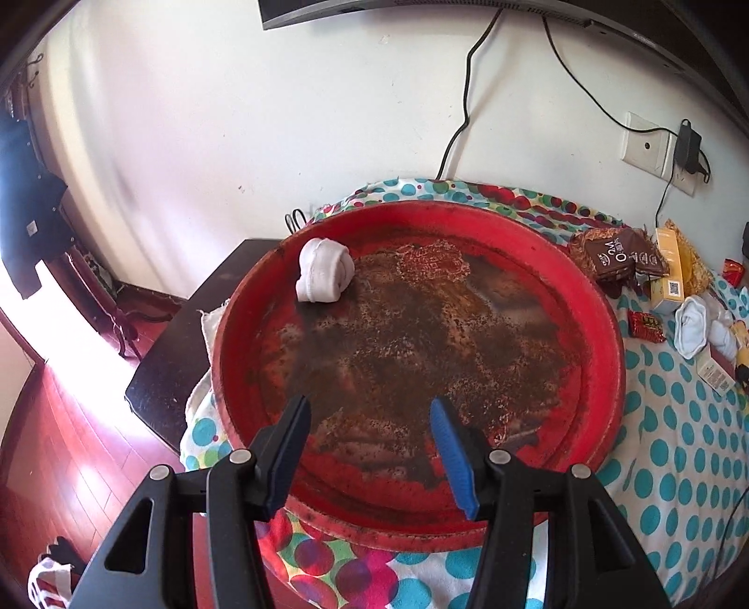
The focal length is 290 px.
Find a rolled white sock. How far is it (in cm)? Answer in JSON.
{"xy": [324, 277], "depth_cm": 23.3}
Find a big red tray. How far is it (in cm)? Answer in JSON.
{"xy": [604, 323], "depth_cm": 17.7}
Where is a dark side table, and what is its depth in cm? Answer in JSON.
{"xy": [187, 337], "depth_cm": 46.5}
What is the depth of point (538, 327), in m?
0.221
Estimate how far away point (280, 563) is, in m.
0.125
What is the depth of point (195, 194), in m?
0.621
